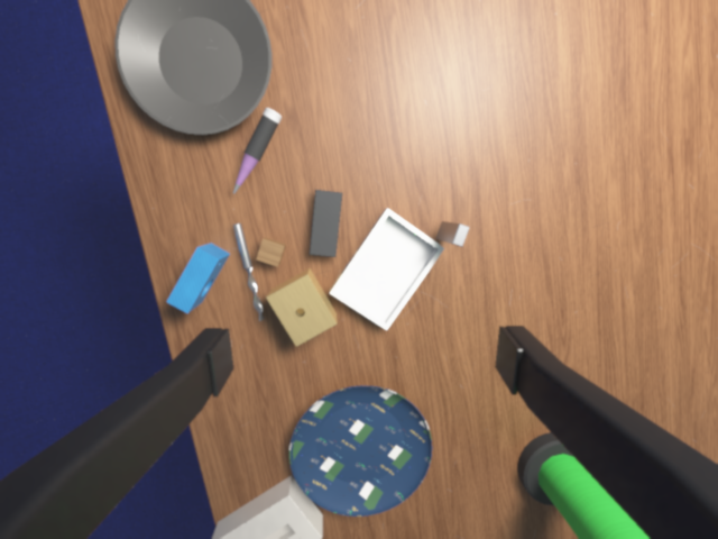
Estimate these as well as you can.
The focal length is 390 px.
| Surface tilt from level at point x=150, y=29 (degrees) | 30 |
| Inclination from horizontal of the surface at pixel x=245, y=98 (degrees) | 32 |
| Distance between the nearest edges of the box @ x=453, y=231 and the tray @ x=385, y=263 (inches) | 0.2 |
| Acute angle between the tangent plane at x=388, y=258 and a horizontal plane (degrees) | 0 |
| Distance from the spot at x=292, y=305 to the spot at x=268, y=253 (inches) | 2.4 |
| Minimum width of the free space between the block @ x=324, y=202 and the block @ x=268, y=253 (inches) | 1.0 |
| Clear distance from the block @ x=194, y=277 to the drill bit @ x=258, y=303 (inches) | 0.5 |
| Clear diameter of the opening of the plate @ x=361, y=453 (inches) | 6.5 |
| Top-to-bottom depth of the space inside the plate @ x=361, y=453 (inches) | 0.7 |
